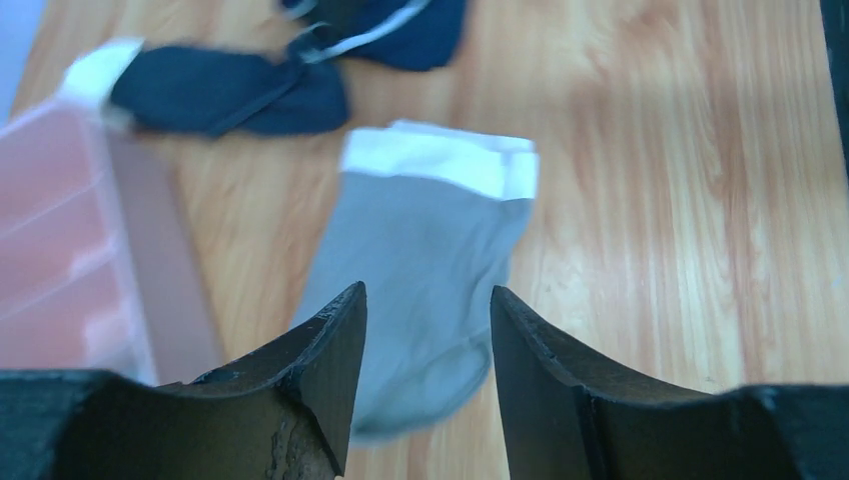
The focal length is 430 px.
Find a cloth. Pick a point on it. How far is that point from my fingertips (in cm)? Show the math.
Where the fingertips would meet: pixel (428, 295), depth ≈ 14.9 cm
Cloth: pixel (432, 214), depth ≈ 28.6 cm
Forward = object depth − fingertip depth = 28.6 − 14.9 = 13.7 cm
Right of the fingertips ≈ 0.1 cm
Down from the fingertips ≈ -3.7 cm
Distance = √(forward² + right² + down²) = √(13.7² + 0.1² + (-3.7)²) = 14.2 cm
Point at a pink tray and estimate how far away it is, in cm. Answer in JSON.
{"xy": [104, 304], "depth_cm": 33.2}
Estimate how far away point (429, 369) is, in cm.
28.8
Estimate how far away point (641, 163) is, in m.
0.299
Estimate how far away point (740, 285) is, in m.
0.270
